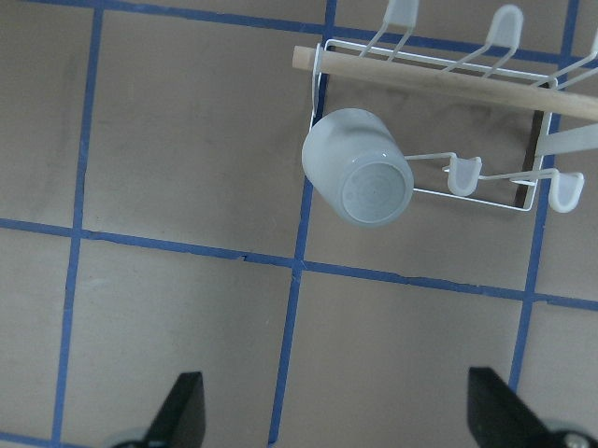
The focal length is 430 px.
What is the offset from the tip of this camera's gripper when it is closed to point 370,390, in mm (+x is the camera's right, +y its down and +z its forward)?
(62, 119, 300)

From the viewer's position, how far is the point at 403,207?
298 millimetres

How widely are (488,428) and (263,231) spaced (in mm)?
342

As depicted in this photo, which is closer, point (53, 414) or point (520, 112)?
point (520, 112)

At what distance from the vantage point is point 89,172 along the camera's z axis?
0.46 metres

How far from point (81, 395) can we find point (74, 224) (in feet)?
0.62

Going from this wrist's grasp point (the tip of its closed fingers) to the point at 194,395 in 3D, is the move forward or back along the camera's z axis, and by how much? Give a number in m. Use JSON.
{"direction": "back", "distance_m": 0.027}

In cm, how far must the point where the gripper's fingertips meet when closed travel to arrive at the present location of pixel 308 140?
22.4

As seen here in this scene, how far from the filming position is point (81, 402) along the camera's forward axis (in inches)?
18.73

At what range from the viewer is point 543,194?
43.8 cm

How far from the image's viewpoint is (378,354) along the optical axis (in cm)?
45.7

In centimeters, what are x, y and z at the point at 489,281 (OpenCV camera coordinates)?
(19.3, 5.9, 44.7)

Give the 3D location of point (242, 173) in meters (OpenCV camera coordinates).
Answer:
(-0.061, -0.053, 0.450)

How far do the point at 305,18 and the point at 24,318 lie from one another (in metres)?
0.44

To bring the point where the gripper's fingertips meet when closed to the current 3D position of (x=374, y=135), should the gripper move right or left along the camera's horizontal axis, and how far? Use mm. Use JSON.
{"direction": "right", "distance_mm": 39}

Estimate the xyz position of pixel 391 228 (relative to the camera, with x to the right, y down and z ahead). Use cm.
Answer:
(9.3, 0.4, 44.8)

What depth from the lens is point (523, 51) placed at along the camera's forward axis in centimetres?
42.9

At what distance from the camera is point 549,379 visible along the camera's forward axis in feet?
1.48

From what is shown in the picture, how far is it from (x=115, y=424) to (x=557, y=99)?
0.51 m

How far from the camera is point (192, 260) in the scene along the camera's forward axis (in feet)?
1.51

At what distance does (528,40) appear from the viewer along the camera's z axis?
42.8 cm

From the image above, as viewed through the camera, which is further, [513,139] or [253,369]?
[253,369]

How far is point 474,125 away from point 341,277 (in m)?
0.20

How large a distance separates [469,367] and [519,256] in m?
0.13
